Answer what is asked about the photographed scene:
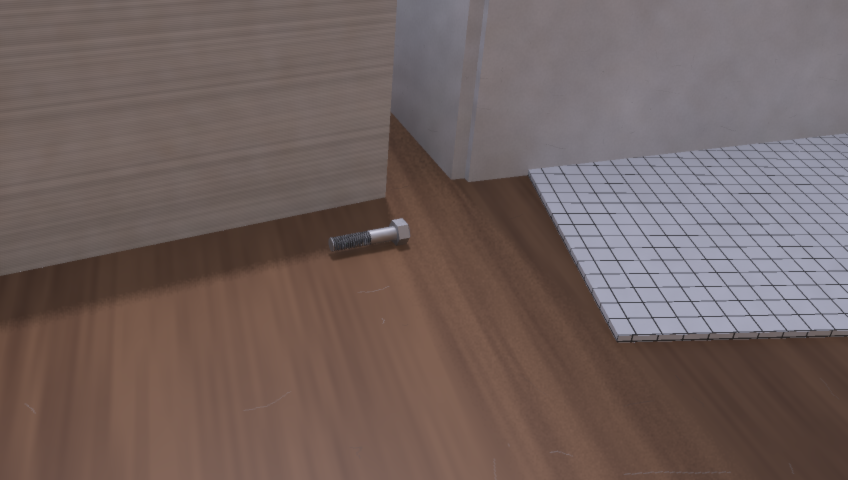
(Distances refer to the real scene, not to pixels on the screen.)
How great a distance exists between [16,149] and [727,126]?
284mm

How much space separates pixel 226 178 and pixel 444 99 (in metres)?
0.096

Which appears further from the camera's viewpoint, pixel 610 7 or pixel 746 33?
pixel 746 33

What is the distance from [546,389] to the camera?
0.226 metres

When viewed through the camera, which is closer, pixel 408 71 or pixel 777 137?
pixel 408 71

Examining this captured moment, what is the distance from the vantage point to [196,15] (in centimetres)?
24.3

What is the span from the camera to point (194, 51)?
24.8cm

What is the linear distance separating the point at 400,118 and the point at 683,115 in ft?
0.405

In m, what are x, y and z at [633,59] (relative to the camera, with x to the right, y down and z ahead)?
(0.083, -0.072, 0.329)

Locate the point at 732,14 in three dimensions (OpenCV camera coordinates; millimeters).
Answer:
(125, -92, 336)

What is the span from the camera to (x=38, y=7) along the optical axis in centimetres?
22.1

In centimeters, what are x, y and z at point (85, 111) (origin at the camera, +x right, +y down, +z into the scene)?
(-9.8, -3.7, 24.0)

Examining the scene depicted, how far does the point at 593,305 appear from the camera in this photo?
0.859 feet

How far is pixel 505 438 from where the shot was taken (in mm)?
208

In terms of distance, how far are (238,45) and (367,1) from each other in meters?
0.045

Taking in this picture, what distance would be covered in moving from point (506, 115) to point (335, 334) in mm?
125

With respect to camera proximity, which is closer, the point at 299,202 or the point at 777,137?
the point at 299,202

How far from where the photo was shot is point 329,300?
0.253 metres

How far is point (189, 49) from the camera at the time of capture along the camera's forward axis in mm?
247

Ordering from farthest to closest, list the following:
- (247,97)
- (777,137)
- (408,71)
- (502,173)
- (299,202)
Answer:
(777,137), (408,71), (502,173), (299,202), (247,97)

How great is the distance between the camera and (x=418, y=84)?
1.144 feet

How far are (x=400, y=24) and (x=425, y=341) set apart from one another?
0.172 meters

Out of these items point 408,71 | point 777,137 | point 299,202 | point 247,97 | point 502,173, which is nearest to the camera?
point 247,97
